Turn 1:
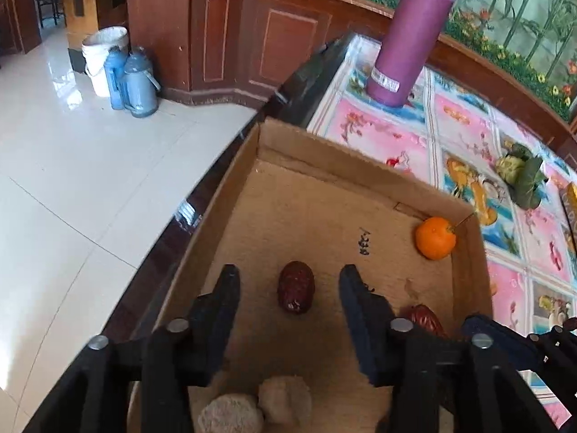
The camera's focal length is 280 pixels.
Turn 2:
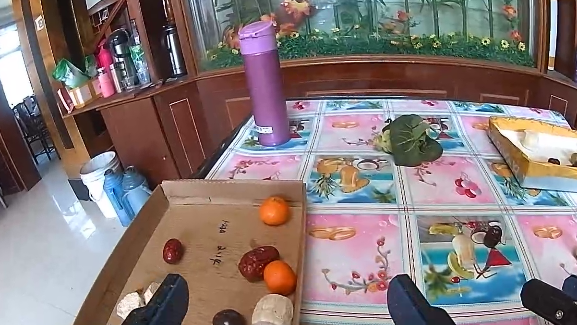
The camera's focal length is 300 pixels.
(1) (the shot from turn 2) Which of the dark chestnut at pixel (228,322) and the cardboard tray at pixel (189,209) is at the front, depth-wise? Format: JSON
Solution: {"value": "dark chestnut"}
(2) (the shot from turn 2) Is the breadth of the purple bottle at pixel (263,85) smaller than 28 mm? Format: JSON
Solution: {"value": false}
